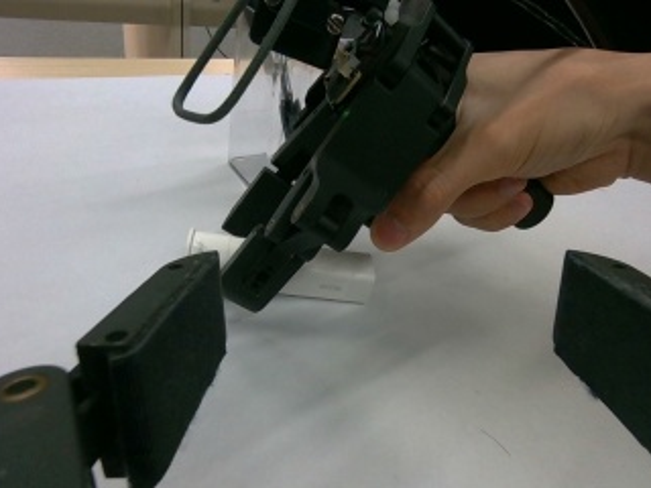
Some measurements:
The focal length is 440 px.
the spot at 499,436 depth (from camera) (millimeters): 178
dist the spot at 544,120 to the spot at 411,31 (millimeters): 67
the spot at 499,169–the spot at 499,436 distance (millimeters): 109
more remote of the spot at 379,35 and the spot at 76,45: spot at 76,45
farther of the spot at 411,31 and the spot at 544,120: spot at 544,120
